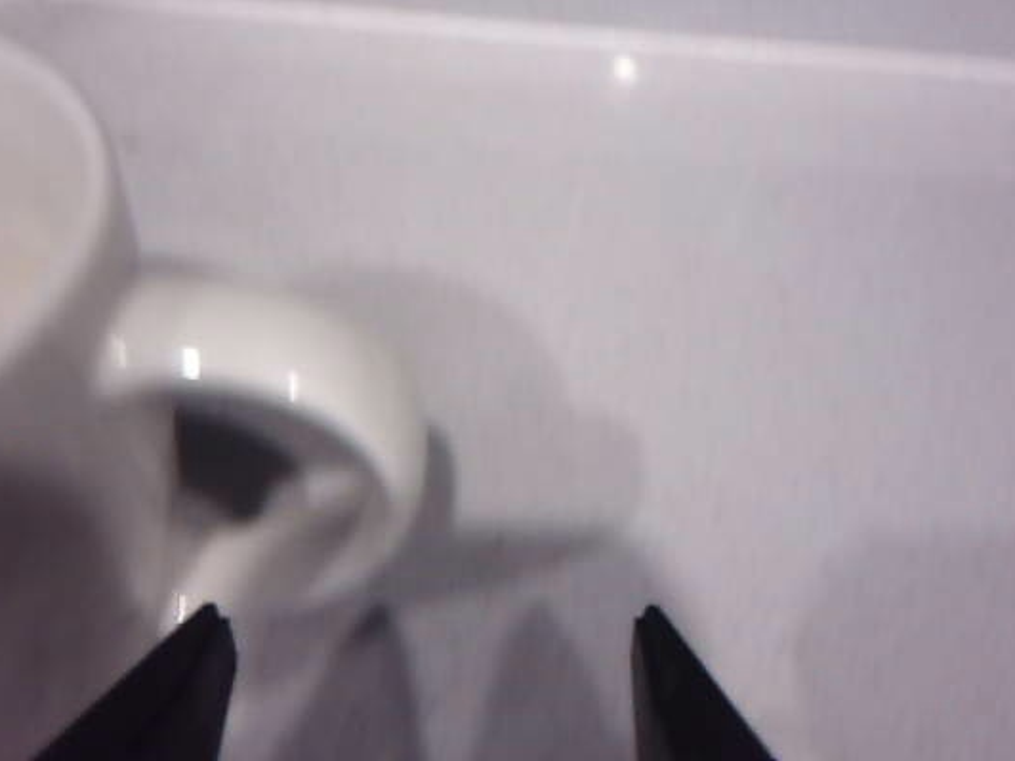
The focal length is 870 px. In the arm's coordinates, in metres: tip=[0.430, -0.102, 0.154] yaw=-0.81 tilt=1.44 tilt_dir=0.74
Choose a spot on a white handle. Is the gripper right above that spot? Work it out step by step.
White handle: at (247, 346)
Where the gripper would land: below the picture
Gap right in the picture: about -0.027 m
Gap up in the picture: about 0.028 m
Picture right, in the arm's axes = (cos(yaw), sin(yaw)) = (cos(-0.81), sin(-0.81)) = (0.689, -0.724)
Picture up, in the arm's axes = (-sin(yaw), cos(yaw)) = (0.724, 0.689)
Move = gap right * picture right + gap up * picture up = -0.027 * (0.689, -0.724) + 0.028 * (0.724, 0.689) = (0.002, 0.039) m
Goal = tip + move = (0.430, -0.102) + (0.002, 0.039) = (0.432, -0.063) m
Distance to move = sqrt(0.002^2 + 0.039^2) = 0.039 m
Lined up (within 0.02 m)? 0.039 >= 0.02, so no
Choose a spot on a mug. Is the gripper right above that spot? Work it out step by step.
Mug: at (52, 351)
Where the gripper would land: below the picture
Gap right in the picture: about -0.044 m
Gap up in the picture: about 0.017 m
Picture right, in the arm's axes = (cos(yaw), sin(yaw)) = (cos(-0.81), sin(-0.81)) = (0.689, -0.724)
Picture up, in the arm's axes = (-sin(yaw), cos(yaw)) = (0.724, 0.689)
Move = gap right * picture right + gap up * picture up = -0.044 * (0.689, -0.724) + 0.017 * (0.724, 0.689) = (-0.018, 0.044) m
Goal = tip + move = (0.430, -0.102) + (-0.018, 0.044) = (0.412, -0.058) m
Distance to move = sqrt((-0.018)^2 + 0.044^2) = 0.048 m
Lined up (within 0.02 m)? 0.048 >= 0.02, so no
